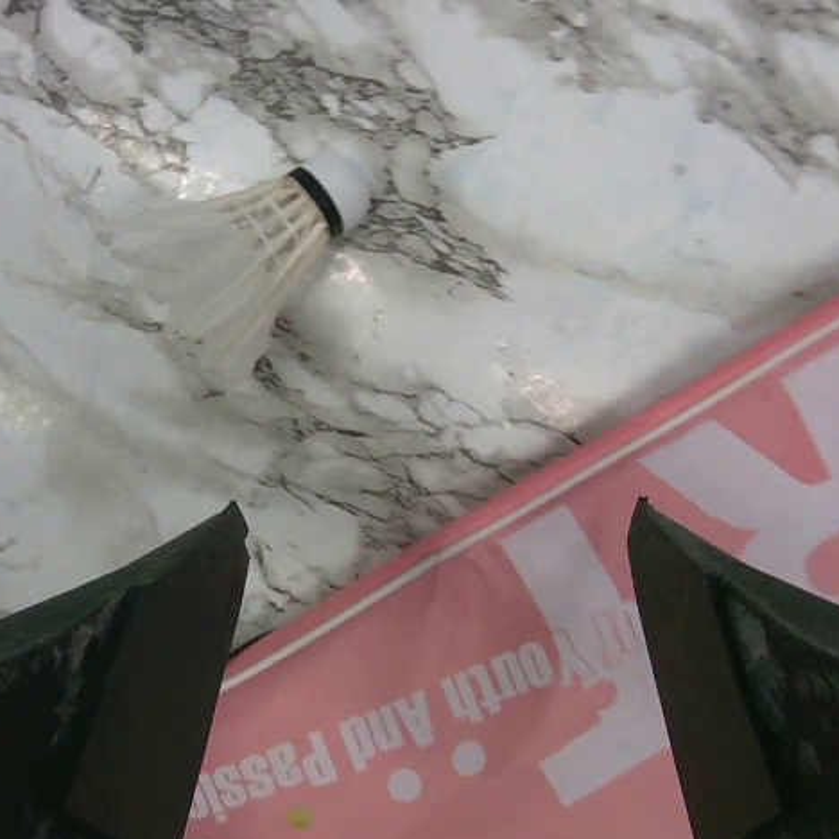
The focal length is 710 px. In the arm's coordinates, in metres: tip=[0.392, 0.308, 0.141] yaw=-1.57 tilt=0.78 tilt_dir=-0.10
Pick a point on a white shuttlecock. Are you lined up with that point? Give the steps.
White shuttlecock: pixel (226, 259)
Where the gripper would land if lowered straight down: (415, 455)
Error right in the picture ≈ -0.057 m
Error up in the picture ≈ 0.067 m
Picture right, in the arm's axes = (cos(yaw), sin(yaw)) = (cos(-1.57), sin(-1.57)) = (0.001, -1.000)
Picture up, in the arm's axes = (-sin(yaw), cos(yaw)) = (1.000, 0.001)
Move = error right × picture right + error up × picture up = -0.057 × (0.001, -1.000) + 0.067 × (1.000, 0.001) = (0.067, 0.057) m
Target = tip + move = (0.392, 0.308) + (0.067, 0.057) = (0.459, 0.365) m
Length of the move = √(0.067² + 0.057²) = 0.088 m
Lined up (within 0.02 m)? 0.088 ≥ 0.02, so no
